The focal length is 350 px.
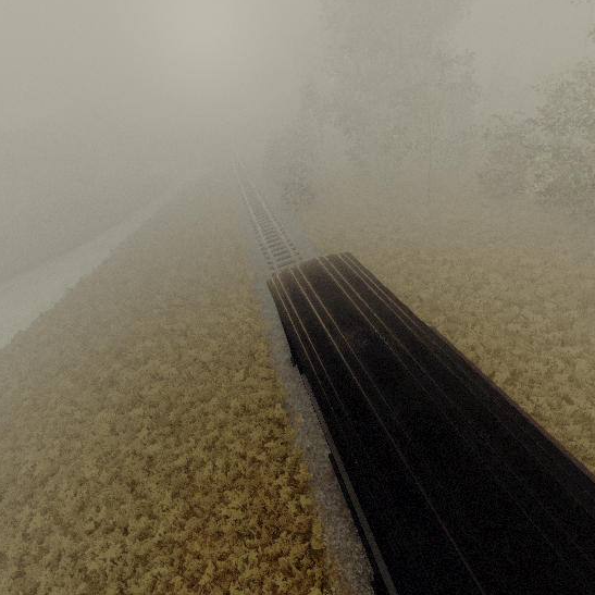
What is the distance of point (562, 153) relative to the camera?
59.9ft

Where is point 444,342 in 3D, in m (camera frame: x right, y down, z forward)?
(3.60, 1.10, 8.63)

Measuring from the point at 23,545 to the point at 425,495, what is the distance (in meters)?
15.2

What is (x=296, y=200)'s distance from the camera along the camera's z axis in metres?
34.5

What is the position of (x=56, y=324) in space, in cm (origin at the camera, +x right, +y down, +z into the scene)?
(-1895, 213, 2687)

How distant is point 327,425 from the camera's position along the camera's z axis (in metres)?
7.42

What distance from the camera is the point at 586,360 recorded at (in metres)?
13.6

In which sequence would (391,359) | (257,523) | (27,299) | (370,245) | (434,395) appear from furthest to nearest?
(27,299) > (370,245) > (257,523) > (391,359) > (434,395)

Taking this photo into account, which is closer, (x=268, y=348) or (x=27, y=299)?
(x=268, y=348)

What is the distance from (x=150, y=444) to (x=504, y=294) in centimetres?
1847

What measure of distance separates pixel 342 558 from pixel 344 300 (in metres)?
7.24

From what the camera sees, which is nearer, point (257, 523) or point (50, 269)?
point (257, 523)

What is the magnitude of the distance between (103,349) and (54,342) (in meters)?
5.80

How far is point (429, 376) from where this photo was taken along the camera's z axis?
7611 mm

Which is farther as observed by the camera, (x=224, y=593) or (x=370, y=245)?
(x=370, y=245)

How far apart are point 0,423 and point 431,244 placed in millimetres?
27309

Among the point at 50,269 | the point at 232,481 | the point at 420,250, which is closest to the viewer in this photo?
the point at 232,481

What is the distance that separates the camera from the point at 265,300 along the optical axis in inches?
863

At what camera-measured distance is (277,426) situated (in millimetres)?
14109

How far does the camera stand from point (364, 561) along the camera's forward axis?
9430mm
